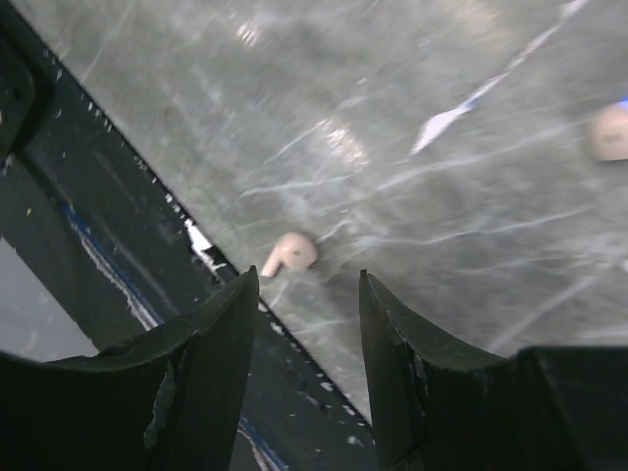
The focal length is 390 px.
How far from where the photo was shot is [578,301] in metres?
0.145

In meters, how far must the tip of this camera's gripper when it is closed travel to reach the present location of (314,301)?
0.038

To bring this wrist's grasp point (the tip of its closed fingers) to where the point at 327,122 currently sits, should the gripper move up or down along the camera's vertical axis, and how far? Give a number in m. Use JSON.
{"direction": "up", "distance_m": 0.065}

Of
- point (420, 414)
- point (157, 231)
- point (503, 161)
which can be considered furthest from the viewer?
point (157, 231)

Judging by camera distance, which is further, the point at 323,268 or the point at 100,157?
the point at 100,157

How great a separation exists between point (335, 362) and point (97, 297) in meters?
0.148

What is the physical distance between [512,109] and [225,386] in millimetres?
131

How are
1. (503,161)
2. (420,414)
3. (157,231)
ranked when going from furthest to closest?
(157,231) → (503,161) → (420,414)

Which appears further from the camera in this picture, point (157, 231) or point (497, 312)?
point (157, 231)

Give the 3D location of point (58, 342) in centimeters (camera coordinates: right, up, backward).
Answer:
(-17.5, -7.3, -25.4)

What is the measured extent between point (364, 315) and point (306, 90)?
95 mm

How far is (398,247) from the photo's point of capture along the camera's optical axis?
0.538 feet

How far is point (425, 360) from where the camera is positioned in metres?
0.066

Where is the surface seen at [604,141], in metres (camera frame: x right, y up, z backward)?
(0.097, 0.031, -0.130)

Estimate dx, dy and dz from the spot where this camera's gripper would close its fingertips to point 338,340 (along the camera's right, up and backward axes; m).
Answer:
(0.013, -0.033, -0.036)

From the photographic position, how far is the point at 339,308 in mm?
181

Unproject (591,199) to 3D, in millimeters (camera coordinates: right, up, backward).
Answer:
(96, 12, -136)

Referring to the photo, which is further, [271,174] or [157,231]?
[157,231]

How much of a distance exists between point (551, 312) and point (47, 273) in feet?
0.910

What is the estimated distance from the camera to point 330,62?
0.508ft

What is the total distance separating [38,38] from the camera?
0.203 meters

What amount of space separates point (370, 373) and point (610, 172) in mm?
107

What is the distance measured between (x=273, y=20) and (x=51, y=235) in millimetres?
183

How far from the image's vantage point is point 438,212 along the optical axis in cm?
15.5

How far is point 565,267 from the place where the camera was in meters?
0.144

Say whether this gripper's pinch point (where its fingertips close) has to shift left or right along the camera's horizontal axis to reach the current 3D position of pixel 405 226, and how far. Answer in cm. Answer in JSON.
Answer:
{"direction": "right", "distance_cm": 4.0}

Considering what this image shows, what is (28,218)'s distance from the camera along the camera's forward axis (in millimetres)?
233
